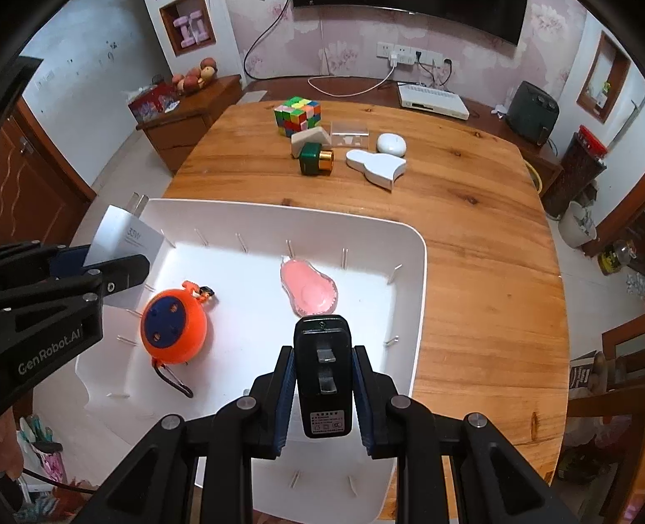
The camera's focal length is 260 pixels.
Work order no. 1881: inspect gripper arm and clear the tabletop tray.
[request] In terms of distance from the camera, by what margin does point (119, 368) exceed the point near (323, 368), in centimeters? A rough figure will do.
[reply] approximately 12 cm
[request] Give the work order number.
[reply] 1881
[request] What's the z-distance of the point near (125, 239) from the camera, in centimeters? A rough figure will do.
[reply] approximately 11 cm
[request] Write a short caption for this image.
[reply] A black gripper hovers over a white tray on a wooden table.
[request] What's the depth to point (279, 213), in centimeters? A rough figure will do.
[reply] approximately 22 cm
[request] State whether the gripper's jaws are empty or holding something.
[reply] Holding a black object
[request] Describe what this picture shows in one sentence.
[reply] A black robotic gripper reaches over a white tray holding an orange round device and a pink object, on a wooden table with a colorful puzzle cube and other small items in a furnished room.
